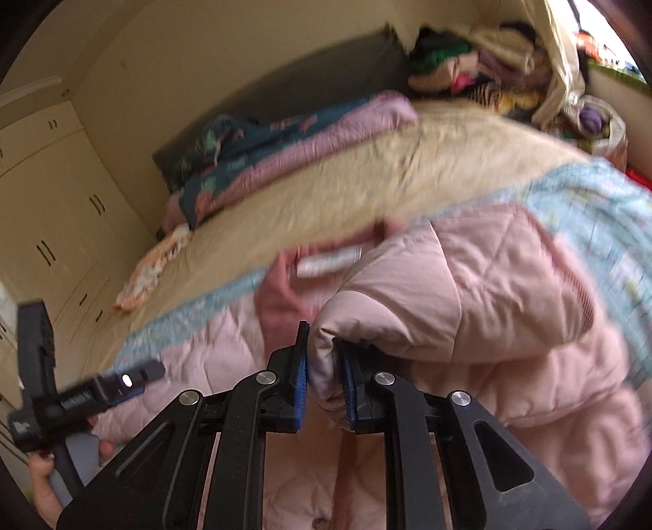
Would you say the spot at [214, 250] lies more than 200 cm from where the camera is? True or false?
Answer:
false
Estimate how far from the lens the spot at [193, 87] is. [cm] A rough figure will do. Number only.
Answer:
145
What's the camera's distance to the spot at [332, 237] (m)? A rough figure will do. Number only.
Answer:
0.48
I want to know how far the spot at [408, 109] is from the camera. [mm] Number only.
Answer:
870
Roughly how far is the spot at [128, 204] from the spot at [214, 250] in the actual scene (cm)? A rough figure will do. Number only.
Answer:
233
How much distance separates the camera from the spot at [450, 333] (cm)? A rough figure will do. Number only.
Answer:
9
